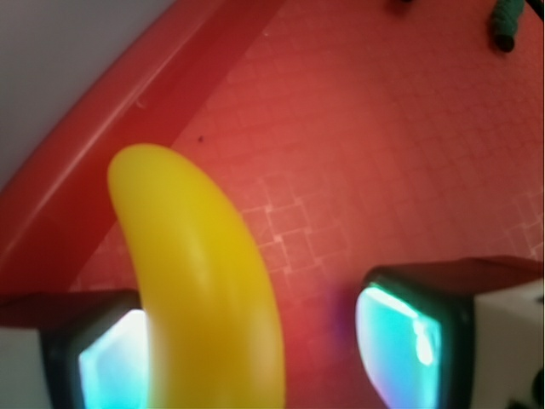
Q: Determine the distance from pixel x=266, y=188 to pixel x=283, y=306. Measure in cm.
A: approx. 2.9 centimeters
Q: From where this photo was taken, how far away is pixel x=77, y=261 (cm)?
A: approx. 6.1 centimeters
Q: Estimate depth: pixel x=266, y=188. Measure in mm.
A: approx. 72 millimeters
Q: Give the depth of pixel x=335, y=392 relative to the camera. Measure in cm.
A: approx. 6.2 centimeters
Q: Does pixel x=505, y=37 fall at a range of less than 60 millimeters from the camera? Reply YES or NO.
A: NO
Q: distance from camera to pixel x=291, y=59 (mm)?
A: approx. 83 millimeters
